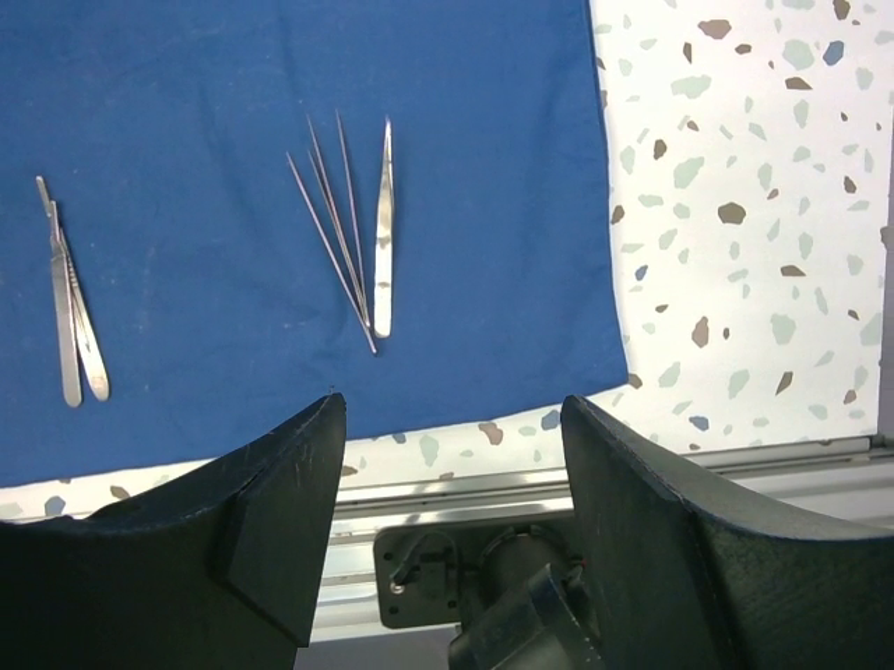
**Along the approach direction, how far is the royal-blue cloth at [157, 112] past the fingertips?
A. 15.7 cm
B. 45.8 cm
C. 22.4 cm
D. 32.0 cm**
C

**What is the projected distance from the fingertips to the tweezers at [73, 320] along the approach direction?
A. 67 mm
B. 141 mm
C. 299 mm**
B

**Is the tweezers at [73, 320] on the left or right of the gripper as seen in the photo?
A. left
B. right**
A

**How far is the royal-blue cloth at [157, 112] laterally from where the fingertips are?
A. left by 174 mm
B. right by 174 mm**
A

